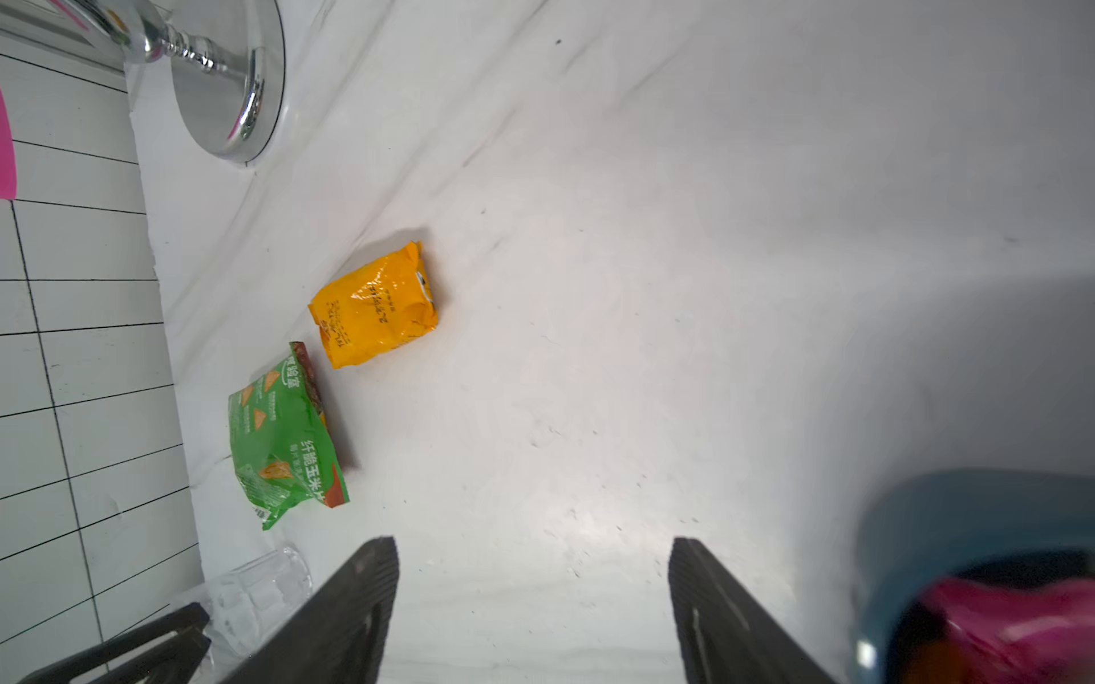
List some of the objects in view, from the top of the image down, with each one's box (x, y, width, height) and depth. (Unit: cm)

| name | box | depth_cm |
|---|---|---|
| chrome metal stand | [50, 0, 235, 162] | 32.4 |
| orange snack packet | [309, 242, 129, 127] | 25.4 |
| green snack bag | [229, 342, 120, 188] | 30.8 |

